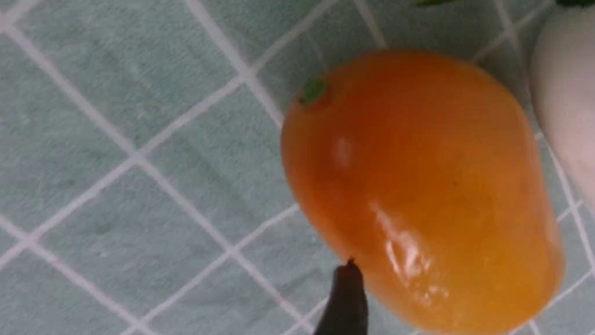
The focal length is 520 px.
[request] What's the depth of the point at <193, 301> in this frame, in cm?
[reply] Roughly 18.9 cm.
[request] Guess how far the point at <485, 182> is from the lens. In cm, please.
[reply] The camera is 13.6 cm from the point at <485, 182>.
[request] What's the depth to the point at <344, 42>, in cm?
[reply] Maybe 17.0 cm.
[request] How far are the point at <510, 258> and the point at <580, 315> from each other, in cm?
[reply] I'd say 17.6 cm.
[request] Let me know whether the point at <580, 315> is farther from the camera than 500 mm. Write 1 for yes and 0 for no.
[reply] 0
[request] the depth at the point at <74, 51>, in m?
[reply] It's roughly 0.144 m from the lens.
